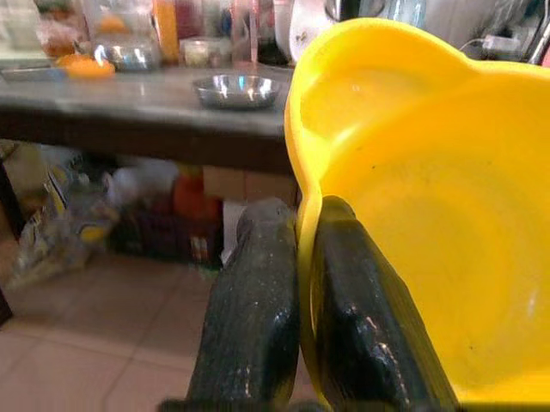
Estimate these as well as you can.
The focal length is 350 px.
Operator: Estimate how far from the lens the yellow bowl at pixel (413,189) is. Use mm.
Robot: 128 mm
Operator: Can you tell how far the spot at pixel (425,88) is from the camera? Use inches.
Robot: 4.5 in
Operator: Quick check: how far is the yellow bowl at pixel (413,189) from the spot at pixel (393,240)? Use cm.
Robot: 2.1 cm
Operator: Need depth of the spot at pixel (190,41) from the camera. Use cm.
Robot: 88.7 cm
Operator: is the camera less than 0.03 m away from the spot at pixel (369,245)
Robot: Nope
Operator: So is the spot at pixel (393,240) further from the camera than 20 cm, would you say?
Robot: Nope
